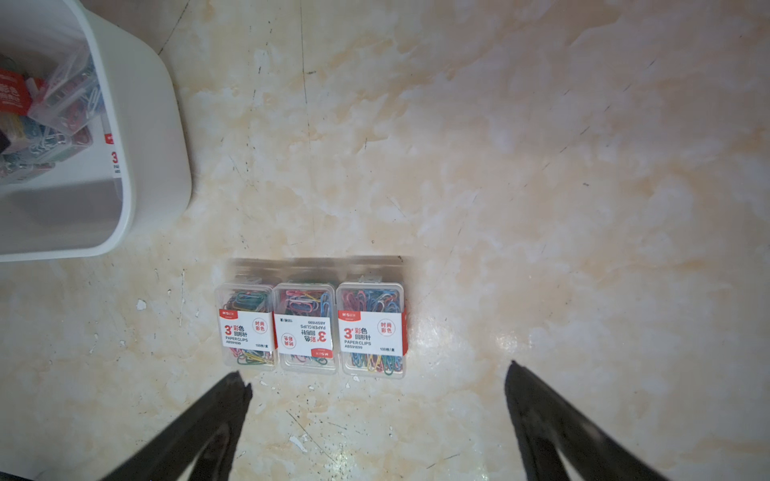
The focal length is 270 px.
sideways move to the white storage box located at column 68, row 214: Left 310 millimetres.
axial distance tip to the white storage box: 183 millimetres.
